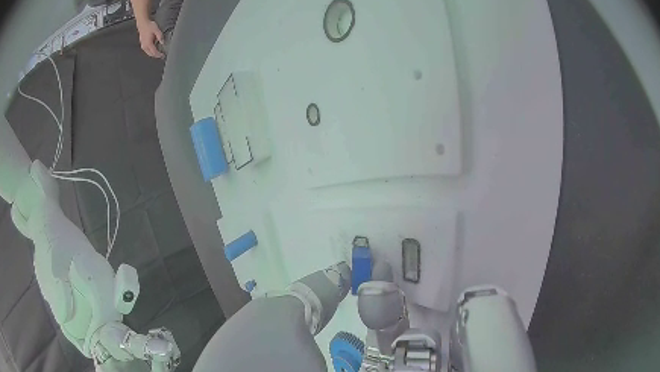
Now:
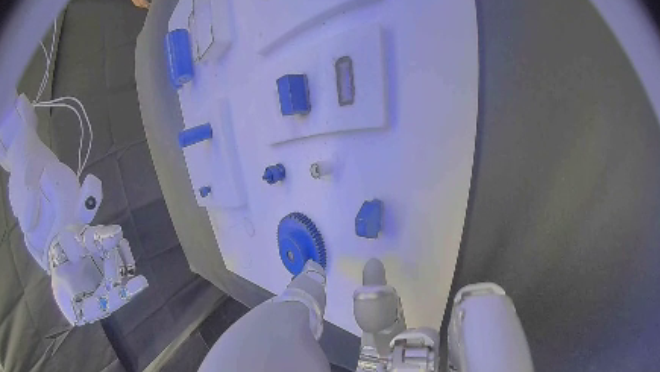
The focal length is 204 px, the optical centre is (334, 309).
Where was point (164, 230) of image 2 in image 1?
[196, 273]
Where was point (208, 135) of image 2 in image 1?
[253, 244]
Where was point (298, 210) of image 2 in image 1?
[352, 333]
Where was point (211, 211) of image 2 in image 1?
[254, 293]
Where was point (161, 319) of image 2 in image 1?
[195, 357]
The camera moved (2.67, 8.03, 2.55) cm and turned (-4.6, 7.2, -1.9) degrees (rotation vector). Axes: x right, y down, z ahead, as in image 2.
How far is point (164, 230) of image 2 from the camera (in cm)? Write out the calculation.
Same point in image 1: (196, 273)
Lens distortion: too large to triangulate
Estimated depth ≈ 86.8 cm
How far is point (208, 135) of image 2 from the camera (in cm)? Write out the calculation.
Same point in image 1: (253, 244)
Lens distortion: too large to triangulate
Estimated depth ≈ 17.9 cm
